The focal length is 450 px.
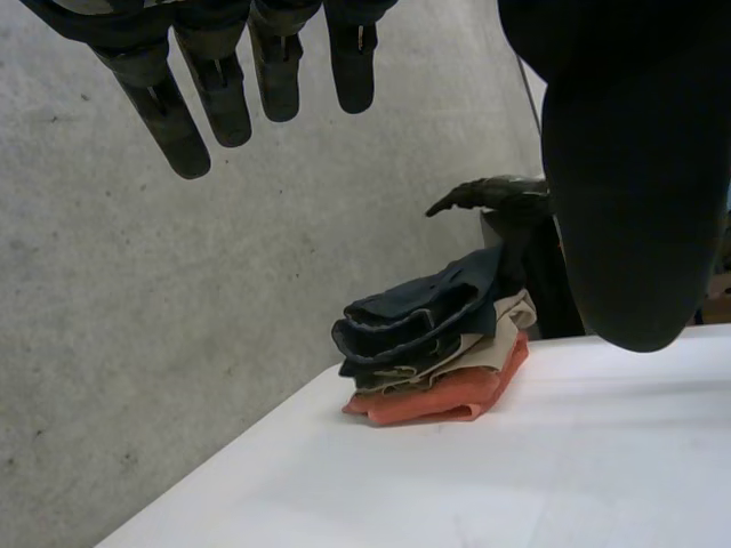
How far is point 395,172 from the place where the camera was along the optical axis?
1.308 m

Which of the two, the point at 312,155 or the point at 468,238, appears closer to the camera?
the point at 312,155

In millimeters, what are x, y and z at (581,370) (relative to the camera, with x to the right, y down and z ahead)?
(273, 118, 565)

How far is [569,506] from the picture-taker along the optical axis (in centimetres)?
36.3

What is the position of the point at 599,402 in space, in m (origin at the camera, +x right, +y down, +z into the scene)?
(0.254, 0.136, 0.486)

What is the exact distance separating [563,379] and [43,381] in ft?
2.185

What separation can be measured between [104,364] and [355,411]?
36.6 centimetres

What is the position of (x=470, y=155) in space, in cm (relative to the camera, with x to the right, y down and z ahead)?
(40.0, -47.2, 173.1)

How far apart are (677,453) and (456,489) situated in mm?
194

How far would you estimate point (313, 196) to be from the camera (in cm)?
102.5

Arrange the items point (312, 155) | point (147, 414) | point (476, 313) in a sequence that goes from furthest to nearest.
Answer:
point (312, 155) → point (147, 414) → point (476, 313)

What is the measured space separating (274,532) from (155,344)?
1.194 feet

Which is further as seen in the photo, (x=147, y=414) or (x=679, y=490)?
(x=147, y=414)

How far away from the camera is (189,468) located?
0.698 m

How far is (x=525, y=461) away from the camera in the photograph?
43.6 centimetres

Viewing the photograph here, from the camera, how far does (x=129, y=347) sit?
0.665 m

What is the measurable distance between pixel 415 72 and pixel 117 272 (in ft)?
3.956

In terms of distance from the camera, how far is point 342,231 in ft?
3.544

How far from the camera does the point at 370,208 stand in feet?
3.888

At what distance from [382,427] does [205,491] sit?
261 millimetres

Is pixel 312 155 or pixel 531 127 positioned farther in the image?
pixel 531 127

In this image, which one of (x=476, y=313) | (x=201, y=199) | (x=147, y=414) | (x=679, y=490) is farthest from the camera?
(x=201, y=199)

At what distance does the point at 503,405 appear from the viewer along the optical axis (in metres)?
0.550
